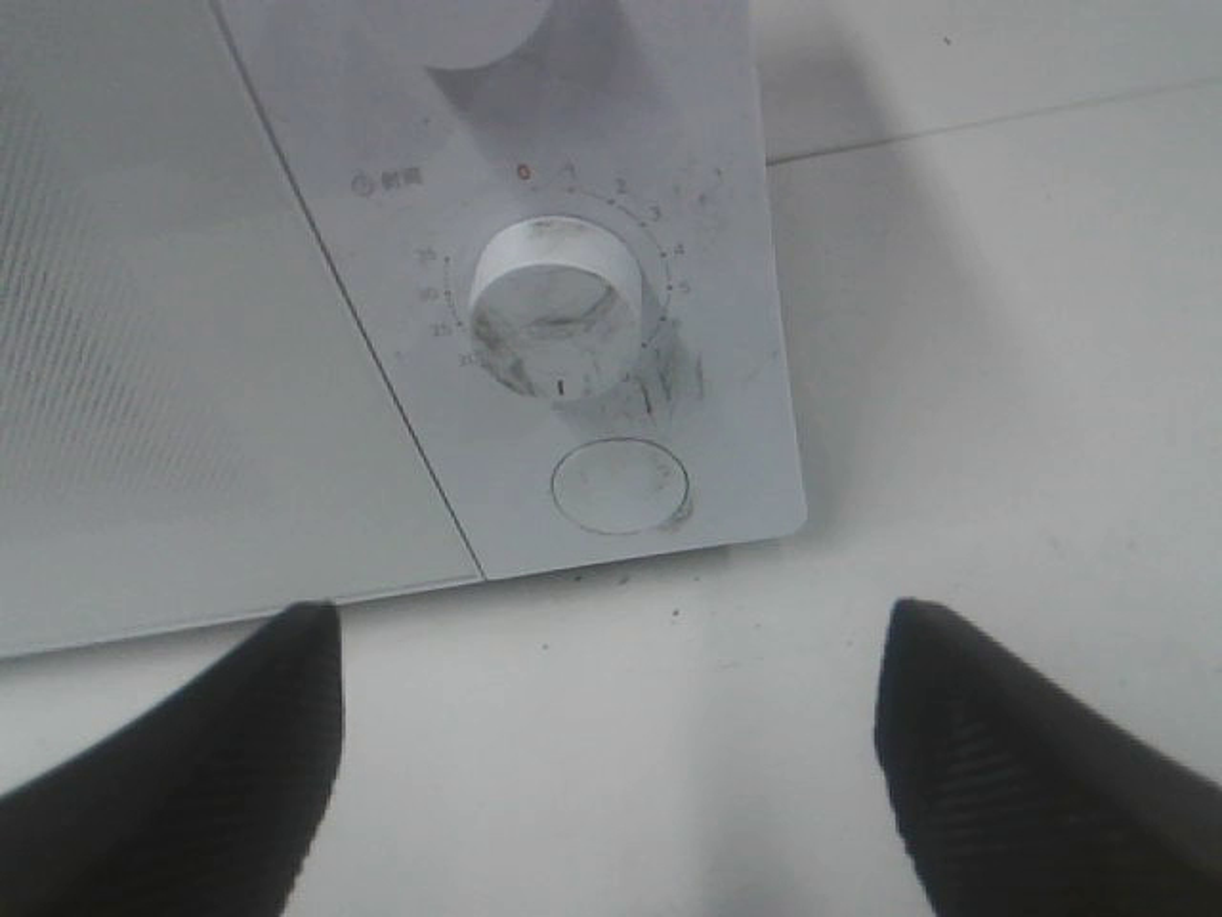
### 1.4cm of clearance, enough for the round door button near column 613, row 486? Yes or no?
No

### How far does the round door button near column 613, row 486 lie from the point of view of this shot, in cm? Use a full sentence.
The distance between the lens and the round door button near column 613, row 486 is 24.6cm.

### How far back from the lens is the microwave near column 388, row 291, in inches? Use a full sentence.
The distance between the lens and the microwave near column 388, row 291 is 8.2in.

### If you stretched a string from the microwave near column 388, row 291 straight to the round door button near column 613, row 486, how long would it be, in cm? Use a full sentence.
A straight line from the microwave near column 388, row 291 to the round door button near column 613, row 486 would be 7.7cm long.

